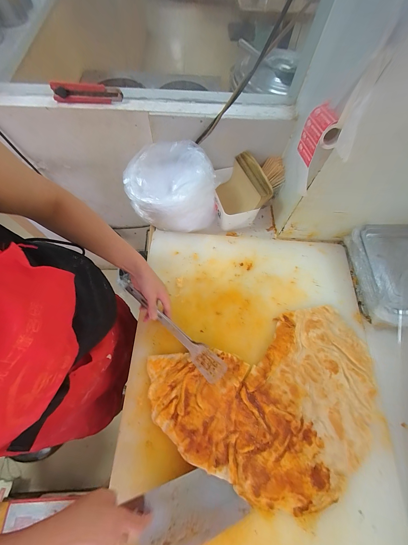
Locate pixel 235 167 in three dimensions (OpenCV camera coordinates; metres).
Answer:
(0.096, -0.316, 0.661)

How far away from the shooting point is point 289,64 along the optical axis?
2.412ft

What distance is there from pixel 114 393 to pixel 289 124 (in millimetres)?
892

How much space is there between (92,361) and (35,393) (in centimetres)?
15.4

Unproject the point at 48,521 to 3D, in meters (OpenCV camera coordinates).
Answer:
(-0.211, 0.339, 0.298)

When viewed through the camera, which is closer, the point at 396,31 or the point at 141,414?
the point at 396,31

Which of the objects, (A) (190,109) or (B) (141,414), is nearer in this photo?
(B) (141,414)

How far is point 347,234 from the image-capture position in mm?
649

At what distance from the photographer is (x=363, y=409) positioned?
0.49m

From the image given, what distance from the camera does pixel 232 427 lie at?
0.47m

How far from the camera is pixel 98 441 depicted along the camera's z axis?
104.8 centimetres

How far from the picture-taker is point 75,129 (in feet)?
1.96

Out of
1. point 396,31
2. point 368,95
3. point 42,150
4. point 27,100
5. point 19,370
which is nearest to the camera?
point 19,370

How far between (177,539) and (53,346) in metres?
0.41

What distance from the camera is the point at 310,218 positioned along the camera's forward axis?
1.941 feet

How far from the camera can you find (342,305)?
0.58m

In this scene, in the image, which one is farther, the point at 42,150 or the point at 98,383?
the point at 42,150

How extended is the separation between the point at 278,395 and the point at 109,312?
417 millimetres

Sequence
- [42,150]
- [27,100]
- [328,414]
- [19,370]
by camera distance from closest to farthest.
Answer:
1. [19,370]
2. [328,414]
3. [27,100]
4. [42,150]

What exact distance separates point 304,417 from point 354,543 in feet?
0.69

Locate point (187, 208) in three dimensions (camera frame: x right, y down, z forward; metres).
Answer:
(-0.043, -0.168, 0.573)

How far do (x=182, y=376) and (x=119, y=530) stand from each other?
0.24 metres

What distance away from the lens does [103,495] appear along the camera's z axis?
35.3cm
